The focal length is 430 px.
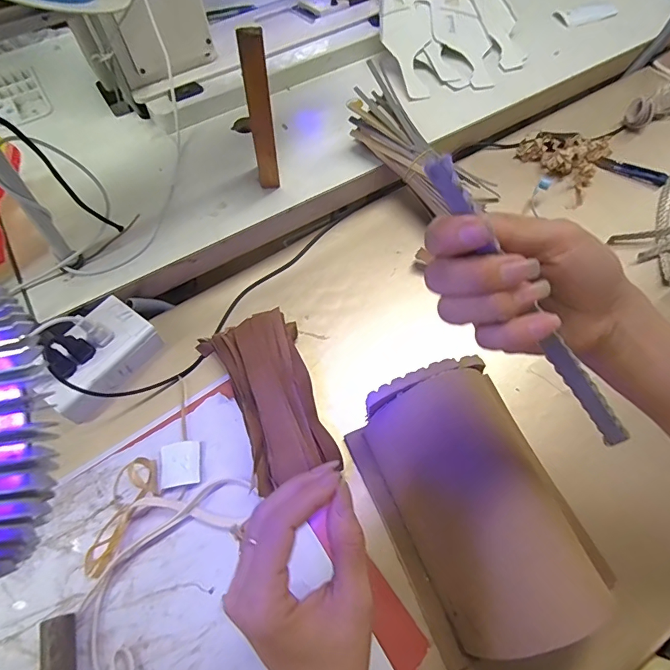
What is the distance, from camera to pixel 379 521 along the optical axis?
0.405 m

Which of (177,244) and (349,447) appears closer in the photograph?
(349,447)

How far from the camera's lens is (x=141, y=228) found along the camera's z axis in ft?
1.737

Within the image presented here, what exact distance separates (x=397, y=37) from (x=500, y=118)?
7.66 inches

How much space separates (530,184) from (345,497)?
54.1cm

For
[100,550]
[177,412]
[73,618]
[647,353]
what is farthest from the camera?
[177,412]

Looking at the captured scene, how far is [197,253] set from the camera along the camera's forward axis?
51.2cm

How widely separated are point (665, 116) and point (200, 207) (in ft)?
2.270

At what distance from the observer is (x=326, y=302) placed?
514 millimetres

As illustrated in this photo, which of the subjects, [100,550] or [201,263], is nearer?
[100,550]

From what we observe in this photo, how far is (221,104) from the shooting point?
619 millimetres

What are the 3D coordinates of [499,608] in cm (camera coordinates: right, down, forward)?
(11.3, 18.7, 29.8)

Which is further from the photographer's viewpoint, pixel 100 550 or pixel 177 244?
pixel 177 244

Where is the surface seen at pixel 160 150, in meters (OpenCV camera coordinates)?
(-0.234, -0.248, 0.584)

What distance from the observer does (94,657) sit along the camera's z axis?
35.1cm

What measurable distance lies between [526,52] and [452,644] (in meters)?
0.782

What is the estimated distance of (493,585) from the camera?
11.92 inches

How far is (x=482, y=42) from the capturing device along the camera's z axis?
67.3 centimetres

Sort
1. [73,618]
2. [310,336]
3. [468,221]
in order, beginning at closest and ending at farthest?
[468,221]
[73,618]
[310,336]

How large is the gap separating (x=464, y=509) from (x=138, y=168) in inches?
21.95

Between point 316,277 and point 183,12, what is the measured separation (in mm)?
413

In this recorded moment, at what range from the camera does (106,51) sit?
0.567 metres

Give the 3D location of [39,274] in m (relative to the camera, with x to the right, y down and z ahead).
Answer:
(-0.336, -0.069, 0.493)
